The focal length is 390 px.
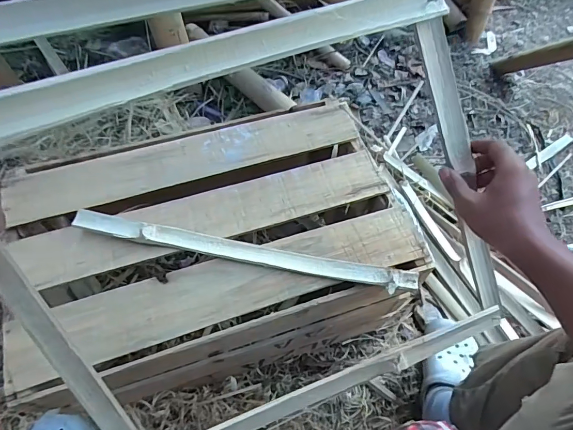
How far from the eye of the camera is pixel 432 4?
38.5cm

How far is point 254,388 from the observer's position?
2.356ft

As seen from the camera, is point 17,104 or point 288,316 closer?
point 17,104

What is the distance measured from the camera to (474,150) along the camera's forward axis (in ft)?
1.505

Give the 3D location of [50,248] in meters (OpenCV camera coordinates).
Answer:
(-0.335, 0.047, 0.551)

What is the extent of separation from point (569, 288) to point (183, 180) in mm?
524

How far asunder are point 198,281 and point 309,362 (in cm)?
38.0

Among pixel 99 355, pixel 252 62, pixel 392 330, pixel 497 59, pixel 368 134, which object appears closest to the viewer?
pixel 252 62

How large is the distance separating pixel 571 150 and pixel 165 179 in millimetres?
1114

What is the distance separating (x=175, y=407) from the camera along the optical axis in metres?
0.671

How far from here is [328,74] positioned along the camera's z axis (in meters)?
1.266

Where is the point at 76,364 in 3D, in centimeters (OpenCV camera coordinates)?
(-20.6, 14.7, 38.1)

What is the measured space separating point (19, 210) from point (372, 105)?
985 millimetres

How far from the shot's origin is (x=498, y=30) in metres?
1.456

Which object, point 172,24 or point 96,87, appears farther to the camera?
point 172,24

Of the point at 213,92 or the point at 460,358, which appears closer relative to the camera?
the point at 460,358

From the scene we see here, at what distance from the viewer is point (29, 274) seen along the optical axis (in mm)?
529

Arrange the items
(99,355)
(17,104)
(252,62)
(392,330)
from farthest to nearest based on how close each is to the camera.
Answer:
(392,330), (99,355), (252,62), (17,104)

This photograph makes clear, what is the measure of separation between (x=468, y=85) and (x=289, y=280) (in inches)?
41.00

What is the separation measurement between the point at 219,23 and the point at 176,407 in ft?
4.012

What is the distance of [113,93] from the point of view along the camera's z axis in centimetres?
31.0

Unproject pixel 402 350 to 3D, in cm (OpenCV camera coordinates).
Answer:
(15.0, 17.5, 50.2)

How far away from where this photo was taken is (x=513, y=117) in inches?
45.95
